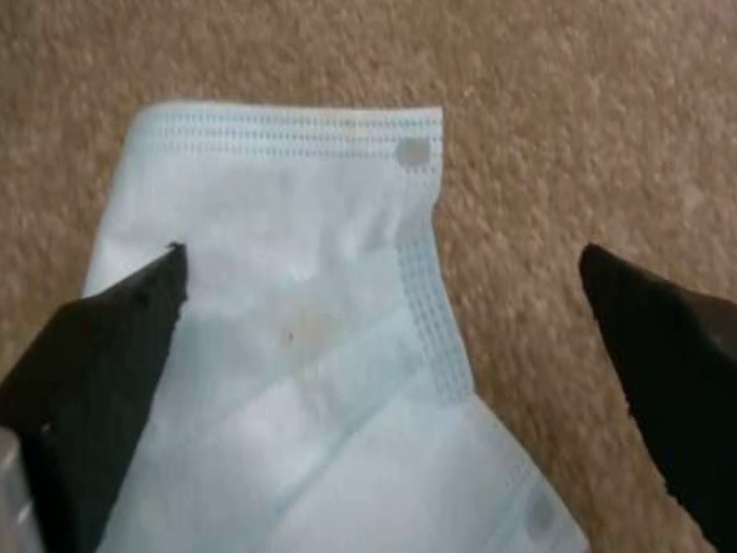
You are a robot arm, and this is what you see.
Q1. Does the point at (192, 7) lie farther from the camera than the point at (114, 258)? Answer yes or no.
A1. yes

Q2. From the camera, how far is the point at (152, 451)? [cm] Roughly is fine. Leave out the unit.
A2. 11

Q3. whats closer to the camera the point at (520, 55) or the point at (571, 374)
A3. point at (571, 374)

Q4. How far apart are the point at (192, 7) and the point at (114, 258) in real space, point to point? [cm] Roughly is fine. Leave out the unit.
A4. 9

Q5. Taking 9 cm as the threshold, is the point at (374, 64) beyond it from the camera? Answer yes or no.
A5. yes

